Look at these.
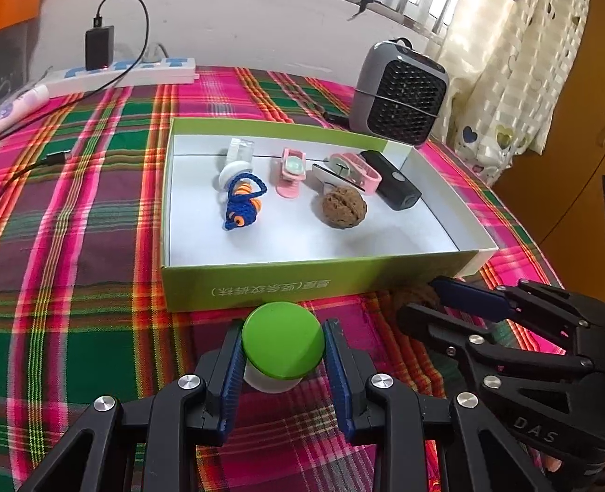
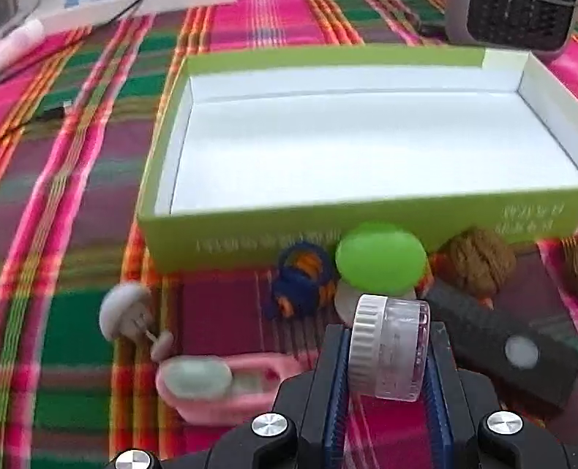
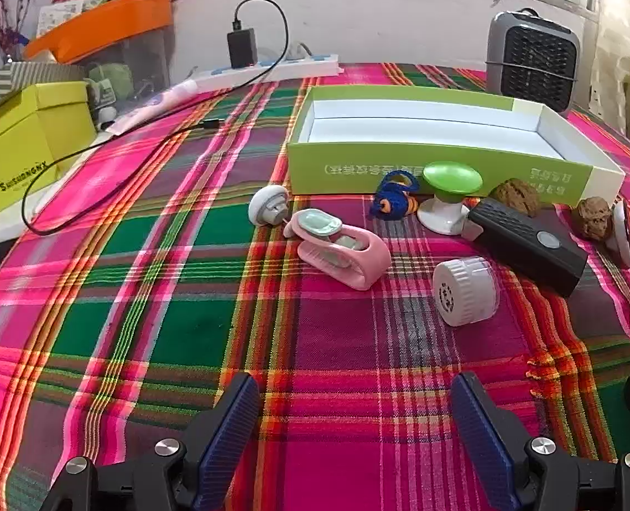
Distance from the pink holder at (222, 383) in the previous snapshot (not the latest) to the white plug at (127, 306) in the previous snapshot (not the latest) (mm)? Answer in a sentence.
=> It comes to 50 millimetres.
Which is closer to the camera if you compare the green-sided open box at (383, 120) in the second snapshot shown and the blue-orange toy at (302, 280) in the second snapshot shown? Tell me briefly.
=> Looks like the blue-orange toy.
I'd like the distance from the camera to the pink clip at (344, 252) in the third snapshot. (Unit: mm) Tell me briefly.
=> 143 millimetres from the camera.
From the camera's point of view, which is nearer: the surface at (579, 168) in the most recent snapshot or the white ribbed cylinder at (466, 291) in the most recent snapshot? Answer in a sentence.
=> The white ribbed cylinder at (466, 291) in the most recent snapshot is nearer.
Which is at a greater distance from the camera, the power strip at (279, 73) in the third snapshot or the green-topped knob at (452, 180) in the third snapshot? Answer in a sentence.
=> It would be the power strip.
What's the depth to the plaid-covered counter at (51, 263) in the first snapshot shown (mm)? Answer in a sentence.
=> I'd say 119 millimetres.
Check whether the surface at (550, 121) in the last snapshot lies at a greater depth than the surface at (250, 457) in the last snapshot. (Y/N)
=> Y
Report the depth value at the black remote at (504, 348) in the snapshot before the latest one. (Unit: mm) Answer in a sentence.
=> Its depth is about 139 millimetres.
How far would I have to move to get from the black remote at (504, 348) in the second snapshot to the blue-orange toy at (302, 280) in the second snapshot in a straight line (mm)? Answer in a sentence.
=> The distance is about 78 millimetres.
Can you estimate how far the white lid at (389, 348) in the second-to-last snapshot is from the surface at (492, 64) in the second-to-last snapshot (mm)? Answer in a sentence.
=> They're about 255 millimetres apart.
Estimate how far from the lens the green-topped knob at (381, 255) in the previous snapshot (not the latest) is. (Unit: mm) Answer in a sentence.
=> It's roughly 162 millimetres from the lens.
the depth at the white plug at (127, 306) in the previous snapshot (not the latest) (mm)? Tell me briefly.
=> 161 millimetres, roughly.
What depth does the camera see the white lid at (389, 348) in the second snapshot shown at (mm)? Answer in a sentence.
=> It's about 103 millimetres away.
